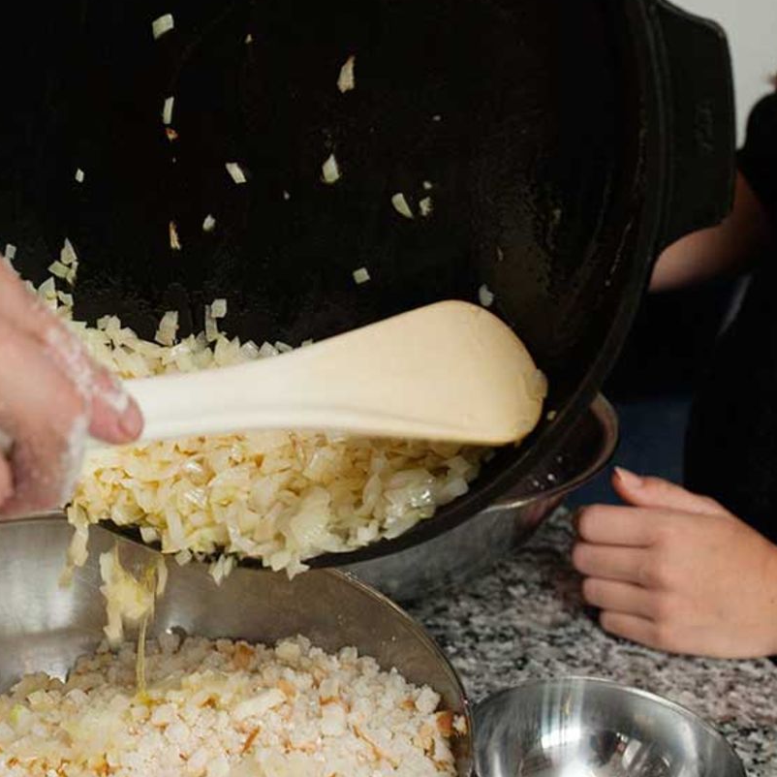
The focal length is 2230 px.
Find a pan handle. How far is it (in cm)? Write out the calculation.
Location: (696, 120)
Opposite edges: (691, 14), (701, 226)
Apparent span = sqrt((701 - 691)^2 + (226 - 14)^2) = 212 px
Real span: about 7.2 cm
Depth = focal length * real span / apparent span = 2230 * 7.2 / 212 = 75.7 cm
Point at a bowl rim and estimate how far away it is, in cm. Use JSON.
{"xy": [634, 692], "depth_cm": 93.1}
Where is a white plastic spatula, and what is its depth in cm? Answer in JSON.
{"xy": [277, 393], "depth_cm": 78.7}
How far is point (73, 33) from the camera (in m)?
0.894
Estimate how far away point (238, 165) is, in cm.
89.1
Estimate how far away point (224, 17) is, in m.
0.879
